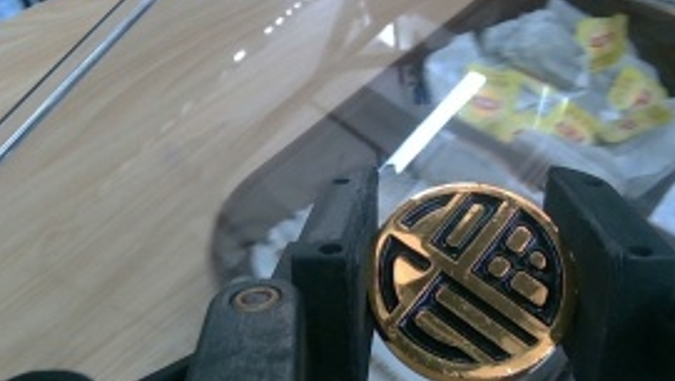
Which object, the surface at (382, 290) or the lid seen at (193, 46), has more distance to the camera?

The more distant is the lid seen at (193, 46).

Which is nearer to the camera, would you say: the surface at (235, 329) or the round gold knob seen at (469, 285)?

Closer: the surface at (235, 329)

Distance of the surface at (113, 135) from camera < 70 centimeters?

Yes

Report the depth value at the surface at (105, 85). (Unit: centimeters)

Depth: 34.6 centimeters.

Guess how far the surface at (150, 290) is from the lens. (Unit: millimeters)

Roughly 255 millimeters.

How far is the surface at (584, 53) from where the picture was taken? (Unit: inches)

Approximately 10.8 inches.

